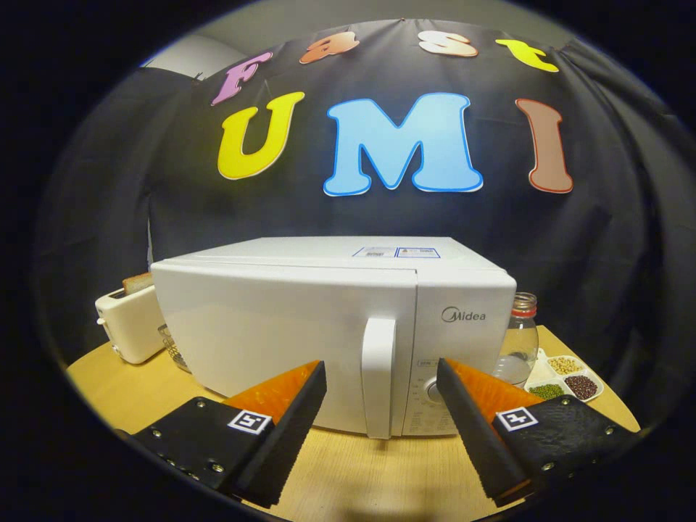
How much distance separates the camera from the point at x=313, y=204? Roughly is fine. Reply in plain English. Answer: That's 54 cm.
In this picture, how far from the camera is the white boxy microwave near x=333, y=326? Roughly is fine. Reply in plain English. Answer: Roughly 16 cm from the viewpoint.
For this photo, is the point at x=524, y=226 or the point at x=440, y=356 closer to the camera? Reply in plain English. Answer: The point at x=440, y=356 sits closer.
